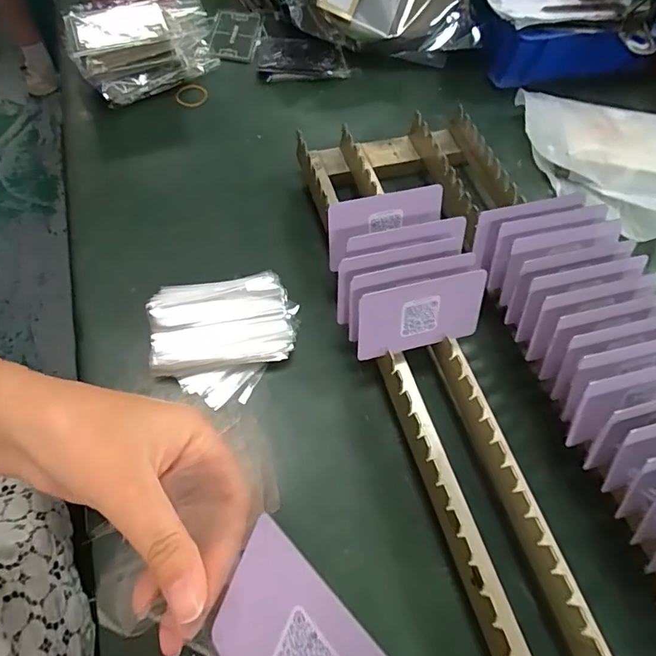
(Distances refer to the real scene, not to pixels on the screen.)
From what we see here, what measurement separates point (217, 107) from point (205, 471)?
1.213ft

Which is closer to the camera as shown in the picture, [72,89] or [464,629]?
[464,629]

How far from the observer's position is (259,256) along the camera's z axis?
0.391 m

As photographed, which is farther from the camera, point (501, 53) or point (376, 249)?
point (501, 53)

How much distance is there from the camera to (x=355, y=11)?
451mm

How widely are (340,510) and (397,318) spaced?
13.3 centimetres

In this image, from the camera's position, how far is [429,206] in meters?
0.339

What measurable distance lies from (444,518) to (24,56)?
5.577ft

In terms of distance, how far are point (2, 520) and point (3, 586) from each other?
5.3 cm

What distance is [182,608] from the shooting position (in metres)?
0.189

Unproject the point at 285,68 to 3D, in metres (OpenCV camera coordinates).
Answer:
(-0.046, -0.279, 0.472)

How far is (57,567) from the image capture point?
0.368 m

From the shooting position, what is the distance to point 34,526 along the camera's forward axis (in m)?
0.363

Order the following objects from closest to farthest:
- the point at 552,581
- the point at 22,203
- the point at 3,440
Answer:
the point at 3,440 < the point at 552,581 < the point at 22,203

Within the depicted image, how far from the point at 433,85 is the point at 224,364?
386 millimetres

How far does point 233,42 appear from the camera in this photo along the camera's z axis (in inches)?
19.17

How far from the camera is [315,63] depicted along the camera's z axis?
1.559ft

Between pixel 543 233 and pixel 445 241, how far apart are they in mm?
70

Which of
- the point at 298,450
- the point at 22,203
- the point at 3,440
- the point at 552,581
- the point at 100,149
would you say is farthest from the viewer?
the point at 22,203

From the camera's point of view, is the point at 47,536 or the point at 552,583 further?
the point at 47,536

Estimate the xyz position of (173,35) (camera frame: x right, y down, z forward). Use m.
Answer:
(-0.148, -0.280, 0.404)

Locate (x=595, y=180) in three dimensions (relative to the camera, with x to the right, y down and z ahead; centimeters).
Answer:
(24.1, -13.8, 45.0)

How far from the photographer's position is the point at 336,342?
37.5 cm
